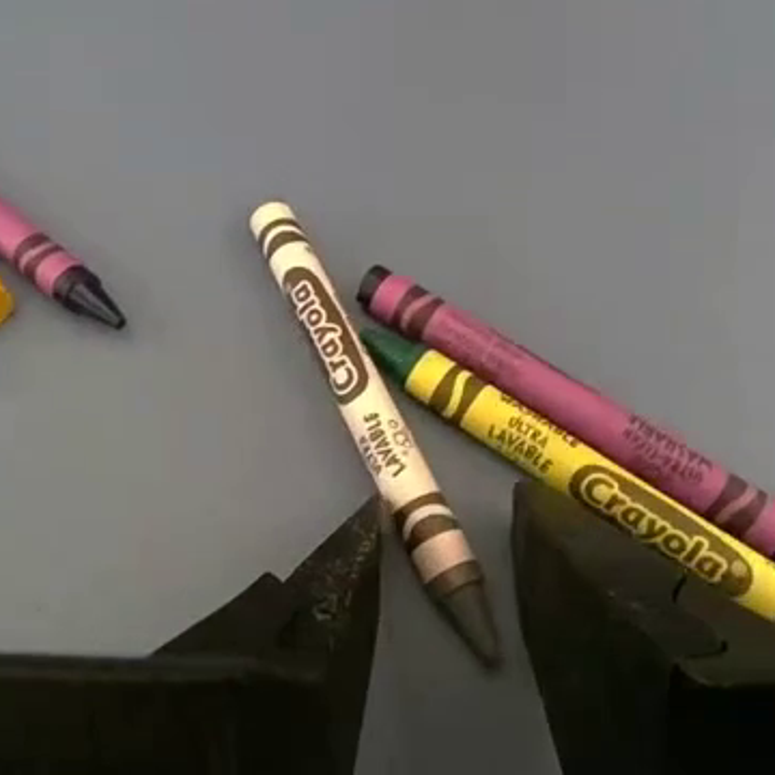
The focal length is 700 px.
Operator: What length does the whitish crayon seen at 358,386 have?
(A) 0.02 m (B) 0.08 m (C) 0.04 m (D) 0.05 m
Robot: B
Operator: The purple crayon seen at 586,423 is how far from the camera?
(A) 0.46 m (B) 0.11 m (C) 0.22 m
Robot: B
